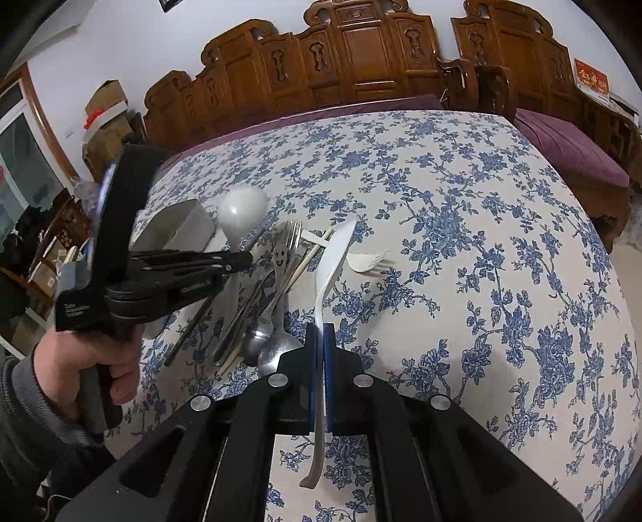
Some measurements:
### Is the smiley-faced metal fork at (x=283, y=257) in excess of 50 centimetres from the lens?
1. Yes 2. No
2.

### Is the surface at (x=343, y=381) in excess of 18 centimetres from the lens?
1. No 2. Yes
1.

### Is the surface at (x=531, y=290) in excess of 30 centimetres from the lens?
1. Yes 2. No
2.

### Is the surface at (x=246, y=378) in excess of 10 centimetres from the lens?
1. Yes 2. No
1.

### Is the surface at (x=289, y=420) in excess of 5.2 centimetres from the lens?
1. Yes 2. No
1.

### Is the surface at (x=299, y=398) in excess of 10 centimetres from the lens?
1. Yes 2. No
2.

